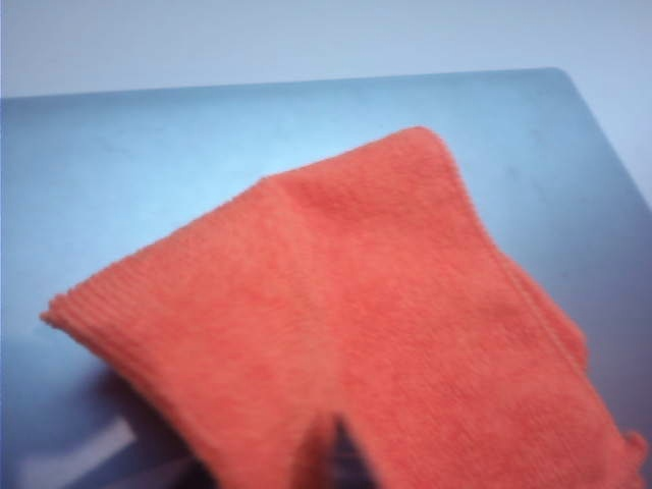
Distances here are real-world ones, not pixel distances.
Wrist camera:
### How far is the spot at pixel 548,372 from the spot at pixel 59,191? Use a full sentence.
The segment joining the spot at pixel 548,372 and the spot at pixel 59,191 has a length of 18.8 cm.

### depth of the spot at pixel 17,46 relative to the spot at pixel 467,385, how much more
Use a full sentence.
The front-to-back separation from the spot at pixel 467,385 back to the spot at pixel 17,46 is 3.6 cm.

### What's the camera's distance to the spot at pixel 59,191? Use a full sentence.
The camera sees the spot at pixel 59,191 at a depth of 15.9 cm.

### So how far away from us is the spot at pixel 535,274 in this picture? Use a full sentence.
Judging by eye, the spot at pixel 535,274 is 21.5 cm from the camera.

